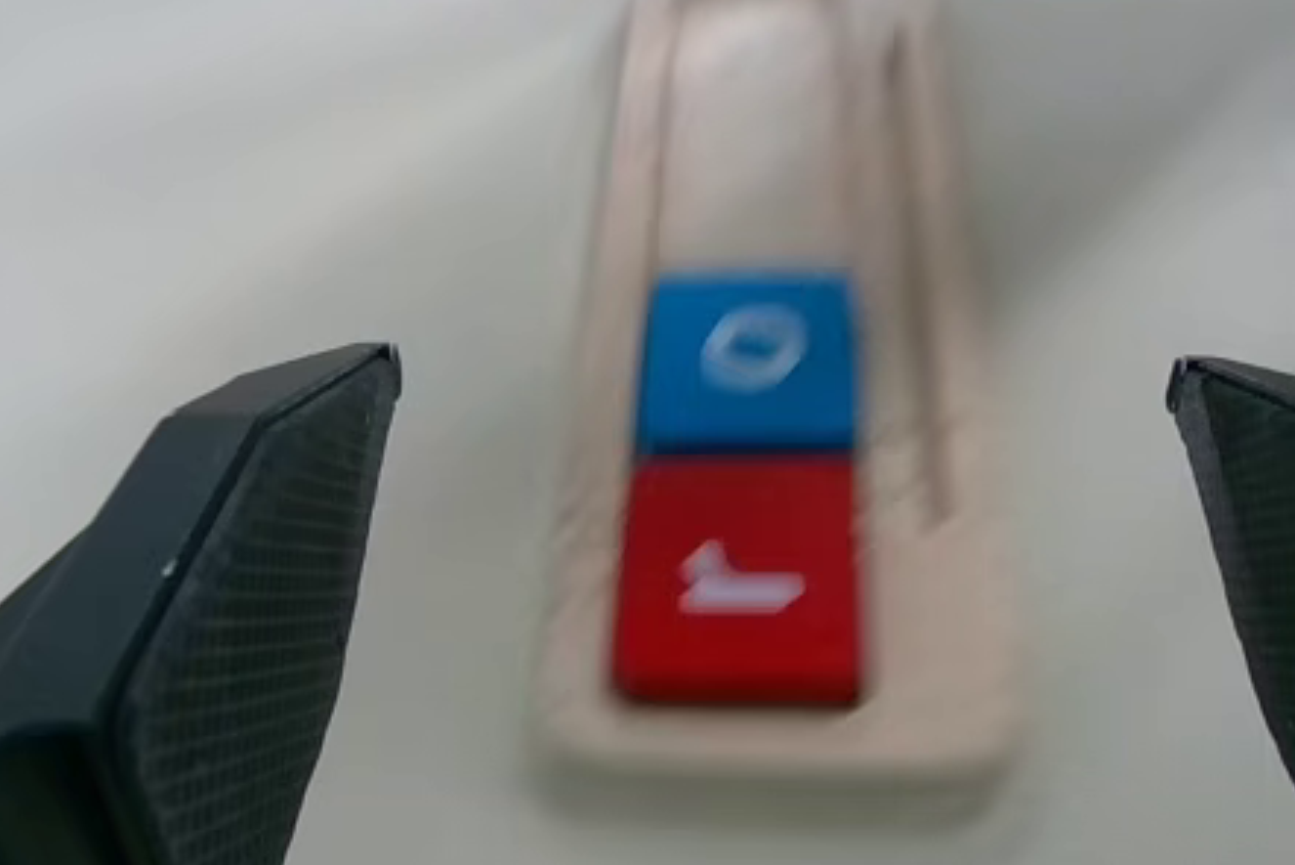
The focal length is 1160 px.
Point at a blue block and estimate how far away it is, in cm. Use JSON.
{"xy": [748, 356], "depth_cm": 16.1}
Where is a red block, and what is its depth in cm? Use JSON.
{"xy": [736, 590], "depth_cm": 14.1}
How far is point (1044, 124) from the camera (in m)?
0.200
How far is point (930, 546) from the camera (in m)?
0.150
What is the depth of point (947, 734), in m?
0.136
